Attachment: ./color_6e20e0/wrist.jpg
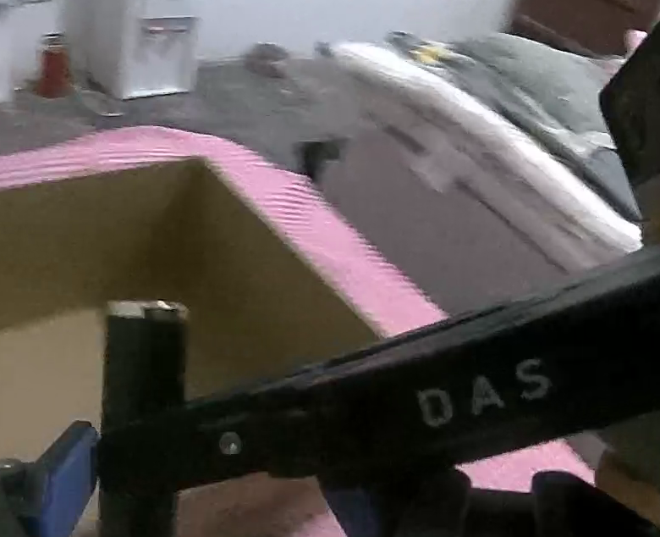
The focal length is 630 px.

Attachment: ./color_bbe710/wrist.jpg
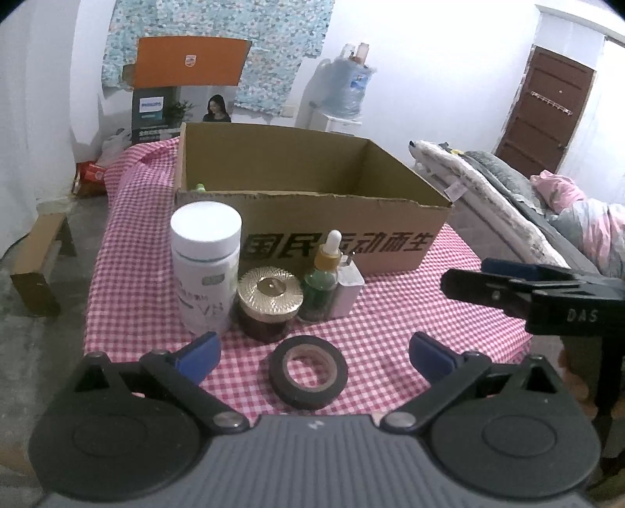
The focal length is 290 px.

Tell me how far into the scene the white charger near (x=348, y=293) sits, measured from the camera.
around 27.6 centimetres
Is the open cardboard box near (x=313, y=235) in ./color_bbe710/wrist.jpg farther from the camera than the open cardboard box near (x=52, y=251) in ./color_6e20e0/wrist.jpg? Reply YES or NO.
NO
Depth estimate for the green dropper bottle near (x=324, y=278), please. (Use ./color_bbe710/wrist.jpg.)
around 25.1 centimetres
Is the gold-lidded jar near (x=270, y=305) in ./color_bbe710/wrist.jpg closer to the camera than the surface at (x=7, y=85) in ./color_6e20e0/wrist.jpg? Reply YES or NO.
YES
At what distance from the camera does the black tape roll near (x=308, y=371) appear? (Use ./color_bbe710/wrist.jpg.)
around 24.4 centimetres
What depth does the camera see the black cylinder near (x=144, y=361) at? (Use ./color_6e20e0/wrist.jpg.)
around 15.0 centimetres
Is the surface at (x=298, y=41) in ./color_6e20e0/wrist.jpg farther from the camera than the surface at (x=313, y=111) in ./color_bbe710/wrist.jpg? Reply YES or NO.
YES
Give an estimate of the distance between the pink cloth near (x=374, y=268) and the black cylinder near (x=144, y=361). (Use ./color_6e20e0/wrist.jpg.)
around 41.8 centimetres
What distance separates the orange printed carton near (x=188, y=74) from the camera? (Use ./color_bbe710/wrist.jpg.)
around 88.9 centimetres
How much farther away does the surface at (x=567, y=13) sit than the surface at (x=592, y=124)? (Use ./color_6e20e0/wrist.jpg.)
around 193.0 centimetres
